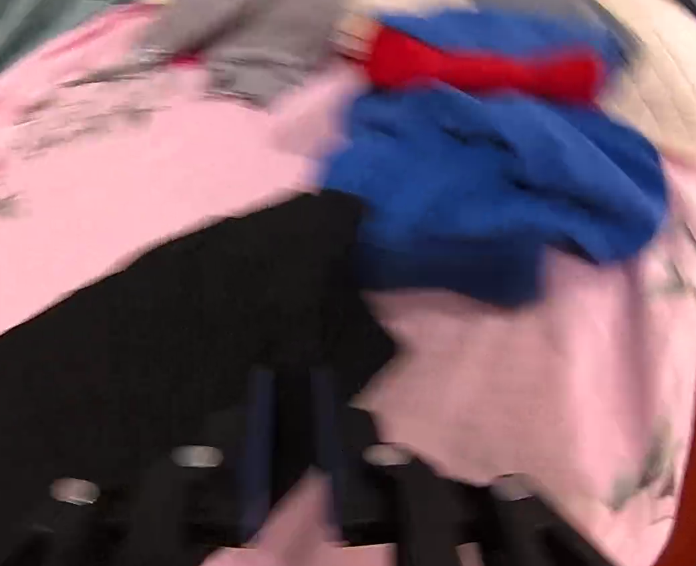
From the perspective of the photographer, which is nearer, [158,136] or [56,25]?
[158,136]

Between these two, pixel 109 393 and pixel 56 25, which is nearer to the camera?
pixel 109 393

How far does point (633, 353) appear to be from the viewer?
14.2 cm

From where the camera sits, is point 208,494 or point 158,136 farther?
point 158,136

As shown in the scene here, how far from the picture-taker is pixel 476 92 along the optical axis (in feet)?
0.642

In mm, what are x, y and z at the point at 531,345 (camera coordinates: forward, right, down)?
(159, 77, 26)

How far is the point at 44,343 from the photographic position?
182 millimetres

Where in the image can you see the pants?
[99, 373]

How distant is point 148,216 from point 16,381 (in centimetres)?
13.7

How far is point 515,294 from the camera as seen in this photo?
16.8 cm

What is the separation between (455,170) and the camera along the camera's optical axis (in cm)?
15.6

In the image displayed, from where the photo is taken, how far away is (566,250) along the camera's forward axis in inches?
7.11

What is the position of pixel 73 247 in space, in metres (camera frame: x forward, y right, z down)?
(0.235, -0.186, -0.024)

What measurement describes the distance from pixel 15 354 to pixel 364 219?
0.210 meters

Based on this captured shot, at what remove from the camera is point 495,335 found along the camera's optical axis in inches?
6.56

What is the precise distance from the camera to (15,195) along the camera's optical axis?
0.905ft

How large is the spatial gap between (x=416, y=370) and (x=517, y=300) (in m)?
0.054

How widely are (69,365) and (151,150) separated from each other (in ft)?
0.623
